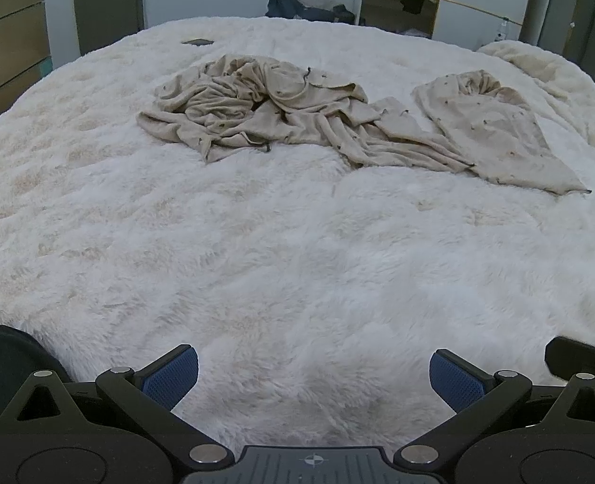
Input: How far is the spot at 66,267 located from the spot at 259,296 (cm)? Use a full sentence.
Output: The spot at 66,267 and the spot at 259,296 are 20.4 cm apart.
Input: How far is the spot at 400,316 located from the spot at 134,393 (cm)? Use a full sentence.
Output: The spot at 400,316 and the spot at 134,393 are 24.1 cm apart.
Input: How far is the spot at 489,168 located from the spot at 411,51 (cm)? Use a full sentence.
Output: The spot at 489,168 and the spot at 411,51 are 64.5 cm apart.
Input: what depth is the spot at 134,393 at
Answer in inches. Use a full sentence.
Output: The spot at 134,393 sits 3.0 in from the camera.
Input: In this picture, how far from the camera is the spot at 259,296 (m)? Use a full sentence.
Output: From where the picture was taken, the spot at 259,296 is about 0.295 m away.
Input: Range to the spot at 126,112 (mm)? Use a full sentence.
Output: From the lens, the spot at 126,112 is about 543 mm away.
